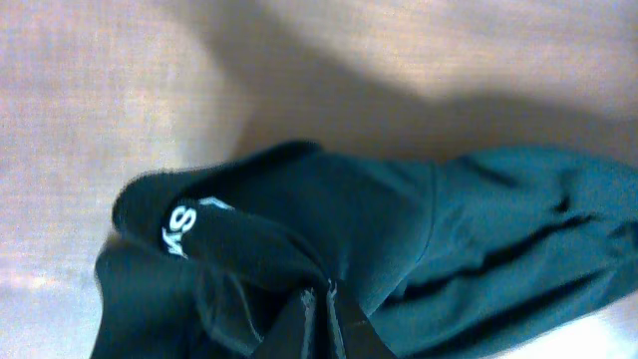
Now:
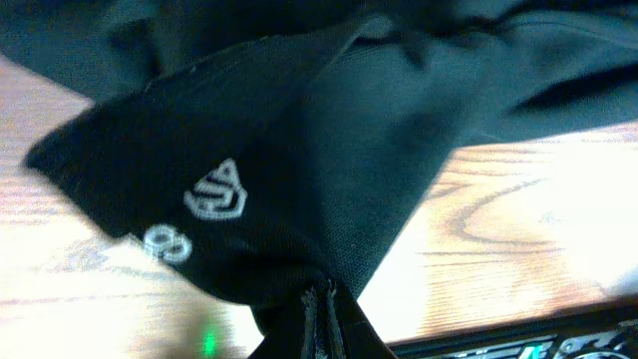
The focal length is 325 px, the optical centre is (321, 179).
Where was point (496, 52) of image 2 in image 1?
[410, 326]
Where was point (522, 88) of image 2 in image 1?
[434, 342]
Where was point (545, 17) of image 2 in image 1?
[436, 300]
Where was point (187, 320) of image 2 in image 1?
out of view
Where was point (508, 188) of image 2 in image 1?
out of view
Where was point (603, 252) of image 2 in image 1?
out of view
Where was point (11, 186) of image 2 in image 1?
out of view
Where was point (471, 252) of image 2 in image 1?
out of view
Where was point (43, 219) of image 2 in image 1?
out of view
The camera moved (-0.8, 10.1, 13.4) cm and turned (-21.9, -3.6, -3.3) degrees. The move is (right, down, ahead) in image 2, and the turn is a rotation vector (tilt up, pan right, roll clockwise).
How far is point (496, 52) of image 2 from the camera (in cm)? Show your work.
Match in image 1: (410, 326)
Lens distortion: small
Corrected for the turn = (410, 326) rotated by (21.9, 3.6, 3.3) degrees = (419, 199)
Disparity in y = 199 - 52 = 147 px
Pixels from centre = 199 - 179 = 20 px
Depth = (focal length * move down - pixels from centre * move ahead) / disparity = (325 * 10.1 - 20 * 13.4) / 147 = (3282.5 - 268) / 147 = 3014.5 / 147 = 20.5 cm
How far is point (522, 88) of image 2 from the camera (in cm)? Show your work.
Match in image 1: (434, 342)
Lens distortion: small
Corrected for the turn = (434, 342) rotated by (21.9, 3.6, 3.3) degrees = (439, 214)
Disparity in y = 214 - 88 = 126 px
Pixels from centre = 214 - 179 = 35 px
Depth = (focal length * move down - pixels from centre * move ahead) / disparity = (325 * 10.1 - 35 * 13.4) / 126 = (3282.5 - 469) / 126 = 2813.5 / 126 = 22.3 cm
